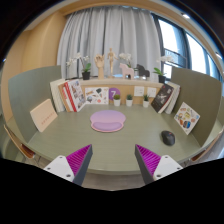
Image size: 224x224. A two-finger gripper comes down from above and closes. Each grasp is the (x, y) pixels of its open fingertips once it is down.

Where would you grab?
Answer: [[163, 143], [175, 140]]

